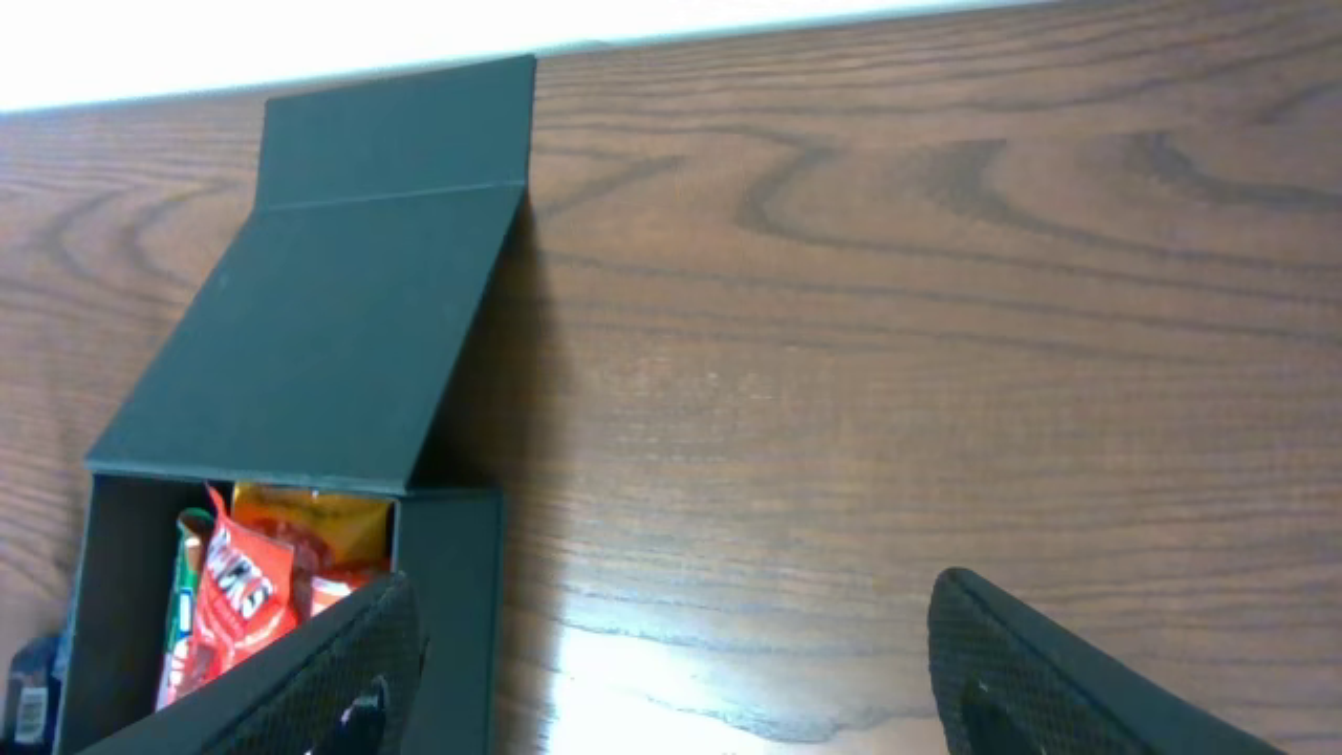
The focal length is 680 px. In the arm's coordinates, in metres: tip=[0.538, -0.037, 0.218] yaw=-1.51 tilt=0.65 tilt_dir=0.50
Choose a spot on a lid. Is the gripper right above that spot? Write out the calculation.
Lid: pixel (286, 395)
Going straight down, the gripper lands at: (820, 524)
Gap right in the image ≈ -0.249 m
Gap up in the image ≈ 0.059 m
Image right, in the arm's axes = (cos(yaw), sin(yaw)) = (cos(-1.51), sin(-1.51)) = (0.061, -0.998)
Image up, in the arm's axes = (-sin(yaw), cos(yaw)) = (0.998, 0.061)
Move = gap right * image right + gap up * image up = -0.249 * (0.061, -0.998) + 0.059 * (0.998, 0.061) = (0.044, 0.252) m
New position = tip + move = (0.538, -0.037) + (0.044, 0.252) = (0.582, 0.215) m
Distance to move = sqrt(0.044^2 + 0.252^2) = 0.256 m
Lined up (within 0.02 m)? 0.256 >= 0.02, so no
